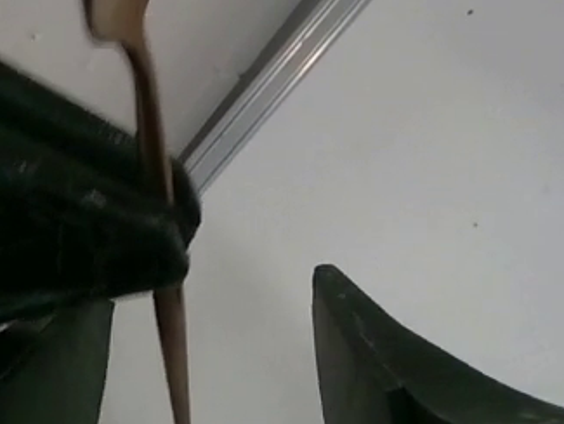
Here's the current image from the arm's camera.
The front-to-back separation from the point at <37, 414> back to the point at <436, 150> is 41 centimetres.
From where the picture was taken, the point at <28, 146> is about 9 centimetres away.
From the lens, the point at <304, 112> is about 60 centimetres away.
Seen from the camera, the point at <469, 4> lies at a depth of 54 centimetres.
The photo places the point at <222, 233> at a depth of 59 centimetres.
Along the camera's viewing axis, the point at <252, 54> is 74 centimetres out.
